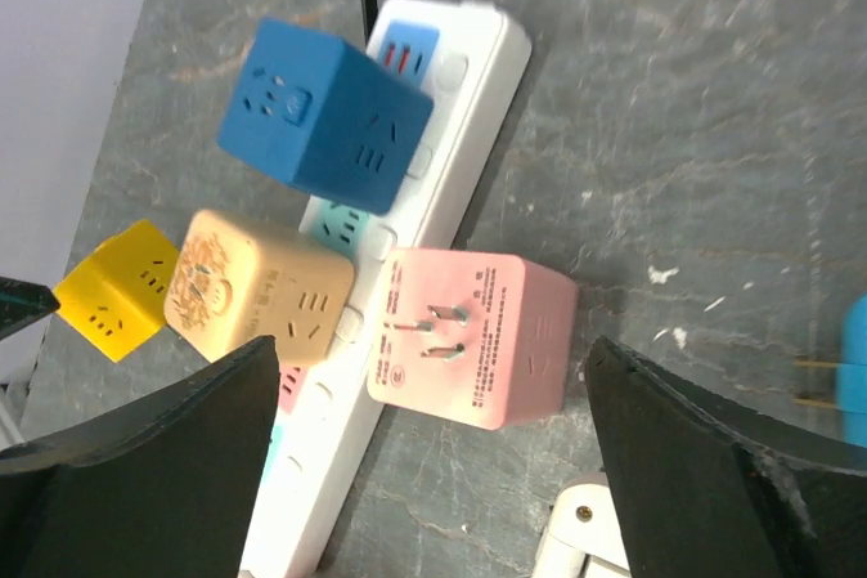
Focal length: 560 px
With fingertips that can travel 400 millimetres in a straight line, would the gripper fail to reach the white power strip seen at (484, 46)? True or false?
=> False
Would a person carrying the pink adapter seen at (470, 359) over to the blue cube seen at (326, 115) have to move it toward the right or the left side of the photo?
=> Left
The yellow cube adapter seen at (109, 294): move left or right to align with the gripper?
=> Right
hey, quick one: if someone slid the yellow cube adapter seen at (109, 294) over to the blue cube seen at (326, 115), would it be getting closer to the camera or farther from it?
=> Closer
